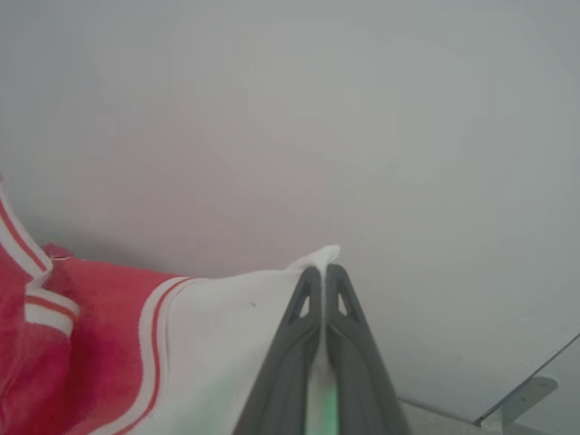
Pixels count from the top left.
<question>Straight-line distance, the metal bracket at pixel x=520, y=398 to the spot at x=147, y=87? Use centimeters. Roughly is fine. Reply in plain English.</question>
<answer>The distance from the metal bracket at pixel x=520, y=398 to the spot at x=147, y=87 is 60 centimeters.</answer>
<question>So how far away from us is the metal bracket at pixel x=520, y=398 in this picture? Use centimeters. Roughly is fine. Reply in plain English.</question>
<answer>In camera coordinates, the metal bracket at pixel x=520, y=398 has a depth of 40 centimeters.</answer>
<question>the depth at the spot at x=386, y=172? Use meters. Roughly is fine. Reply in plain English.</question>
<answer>The spot at x=386, y=172 sits 0.30 meters from the camera.</answer>
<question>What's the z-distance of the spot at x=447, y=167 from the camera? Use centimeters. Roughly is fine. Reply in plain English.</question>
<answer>In camera coordinates, the spot at x=447, y=167 has a depth of 29 centimeters.</answer>
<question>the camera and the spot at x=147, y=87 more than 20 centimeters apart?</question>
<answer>yes</answer>
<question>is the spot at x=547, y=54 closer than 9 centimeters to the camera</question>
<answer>no</answer>
